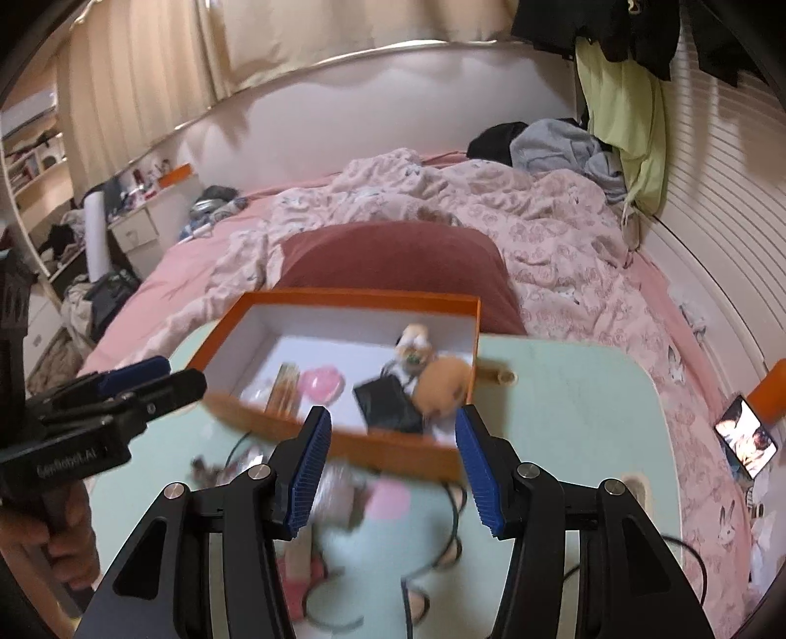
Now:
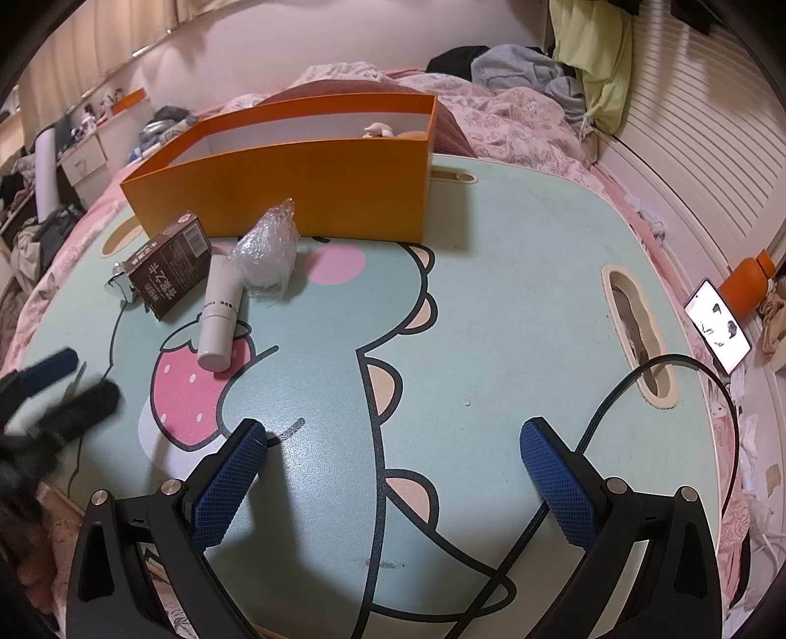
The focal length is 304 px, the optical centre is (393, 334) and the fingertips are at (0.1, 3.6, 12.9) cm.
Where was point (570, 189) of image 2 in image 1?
[606, 362]
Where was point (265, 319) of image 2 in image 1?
[333, 545]
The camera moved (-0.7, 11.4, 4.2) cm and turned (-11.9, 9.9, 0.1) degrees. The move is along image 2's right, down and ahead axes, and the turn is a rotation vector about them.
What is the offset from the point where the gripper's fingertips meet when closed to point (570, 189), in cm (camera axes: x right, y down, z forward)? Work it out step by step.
Same point in image 1: (606, 362)
Lens distortion: too large to triangulate
Depth by eye ≈ 23.0 cm
Right of the camera ≈ 16.9 cm
Down from the camera ≈ -13.8 cm
From the fingertips = (right, down, depth) - fingertips = (16.9, -13.8, 23.0) - (0.1, 3.6, 12.9) = (16.8, -17.4, 10.1) cm
Is that point where the fingertips would close? no
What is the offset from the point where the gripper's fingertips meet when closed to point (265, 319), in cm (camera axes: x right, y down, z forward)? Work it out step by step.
Same point in image 1: (333, 545)
Lens distortion: too large to triangulate
Depth by eye ≈ 14.3 cm
Right of the camera ≈ -6.5 cm
Down from the camera ≈ -0.8 cm
From the fingertips = (right, down, depth) - fingertips = (-6.5, -0.8, 14.3) - (0.1, 3.6, 12.9) = (-6.6, -4.4, 1.4) cm
Is that point where the fingertips would close? no
